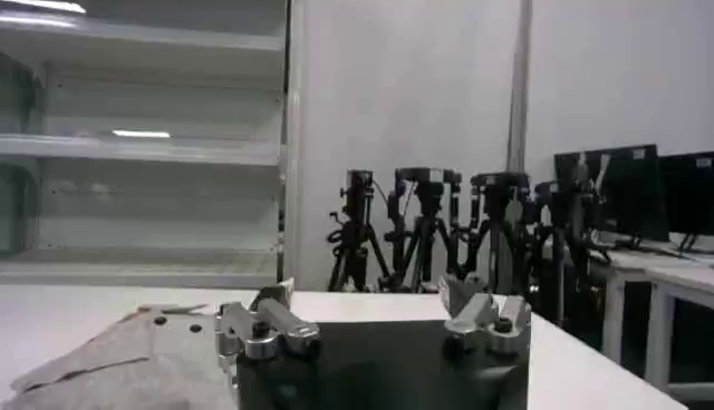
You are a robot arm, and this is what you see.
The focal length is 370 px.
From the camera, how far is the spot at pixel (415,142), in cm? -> 176 cm
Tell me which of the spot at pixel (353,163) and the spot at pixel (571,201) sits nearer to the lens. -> the spot at pixel (571,201)
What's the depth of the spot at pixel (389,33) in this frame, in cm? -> 172 cm
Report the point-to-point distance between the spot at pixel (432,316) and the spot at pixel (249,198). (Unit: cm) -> 101 cm
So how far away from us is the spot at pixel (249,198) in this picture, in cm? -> 143 cm
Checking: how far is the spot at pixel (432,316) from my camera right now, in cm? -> 61 cm
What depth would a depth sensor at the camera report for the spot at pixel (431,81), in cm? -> 176 cm
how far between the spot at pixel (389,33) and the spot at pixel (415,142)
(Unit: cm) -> 52 cm
